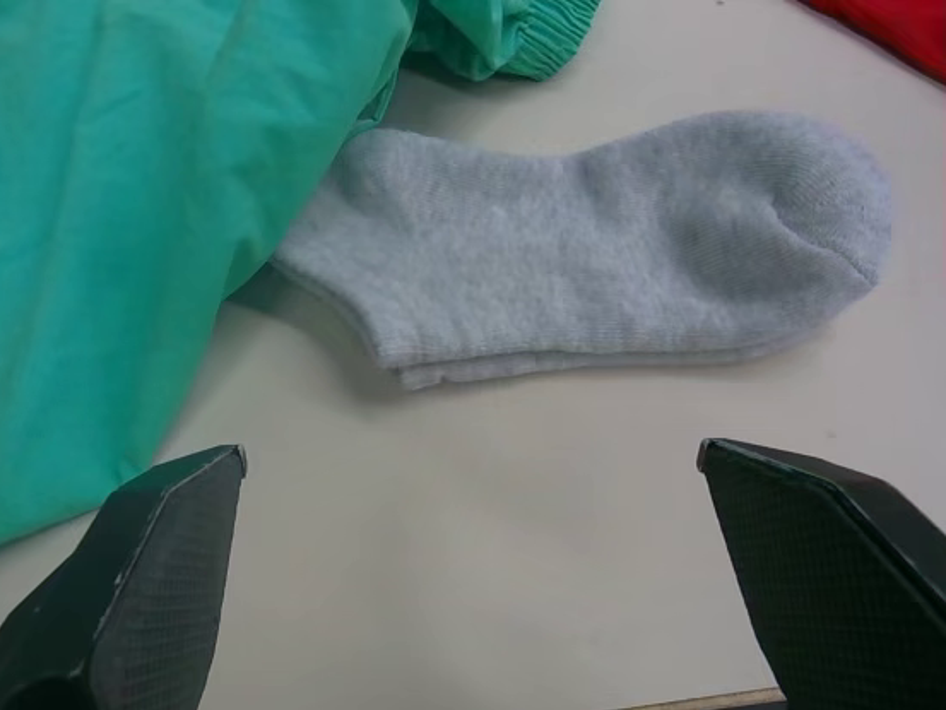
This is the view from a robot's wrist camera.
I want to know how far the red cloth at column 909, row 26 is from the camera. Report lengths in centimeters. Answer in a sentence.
The camera sees the red cloth at column 909, row 26 at a depth of 26.2 cm.
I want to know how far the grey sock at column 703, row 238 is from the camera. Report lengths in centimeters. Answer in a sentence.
The camera sees the grey sock at column 703, row 238 at a depth of 19.3 cm.
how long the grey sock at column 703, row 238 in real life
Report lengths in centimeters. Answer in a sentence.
The physical length of the grey sock at column 703, row 238 comes to roughly 17.0 cm.
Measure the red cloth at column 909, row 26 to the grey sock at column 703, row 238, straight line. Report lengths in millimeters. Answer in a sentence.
Between the red cloth at column 909, row 26 and the grey sock at column 703, row 238, the distance is 166 mm.
